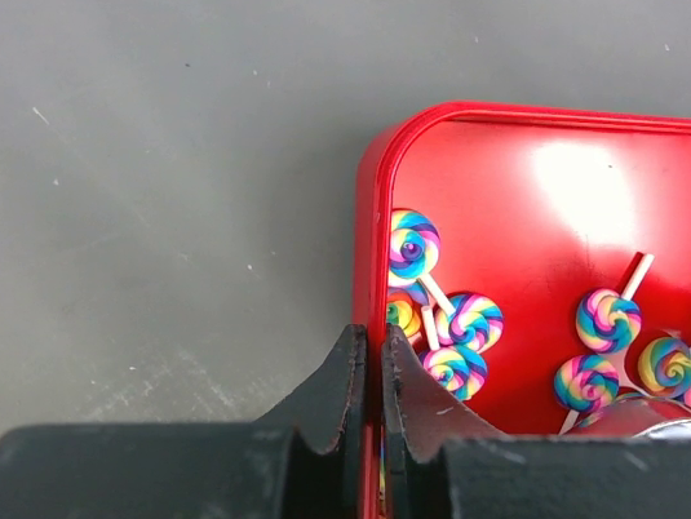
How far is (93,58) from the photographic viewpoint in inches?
7.06

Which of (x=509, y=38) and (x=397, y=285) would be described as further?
(x=509, y=38)

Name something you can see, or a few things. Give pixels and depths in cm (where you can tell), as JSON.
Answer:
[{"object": "red tray", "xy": [572, 115]}, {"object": "candies", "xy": [608, 320], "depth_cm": 18.3}]

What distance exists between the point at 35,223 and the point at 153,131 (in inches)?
2.07

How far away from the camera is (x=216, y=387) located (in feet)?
0.636

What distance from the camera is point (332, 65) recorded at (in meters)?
0.187

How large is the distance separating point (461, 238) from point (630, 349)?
0.083 meters

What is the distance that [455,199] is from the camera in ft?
0.576

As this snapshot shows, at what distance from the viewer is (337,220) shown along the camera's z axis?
0.192 m

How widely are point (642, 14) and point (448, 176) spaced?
11.0cm

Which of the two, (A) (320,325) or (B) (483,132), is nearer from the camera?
(B) (483,132)

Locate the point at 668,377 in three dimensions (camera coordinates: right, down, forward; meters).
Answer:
(0.125, 0.046, 0.186)

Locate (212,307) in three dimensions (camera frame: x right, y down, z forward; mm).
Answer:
(-49, 18, 191)

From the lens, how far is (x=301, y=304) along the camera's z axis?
0.194 m

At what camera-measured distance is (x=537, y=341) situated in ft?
0.606

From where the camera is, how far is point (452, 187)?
0.574 ft

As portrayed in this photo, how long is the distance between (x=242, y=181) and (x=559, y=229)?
0.118m
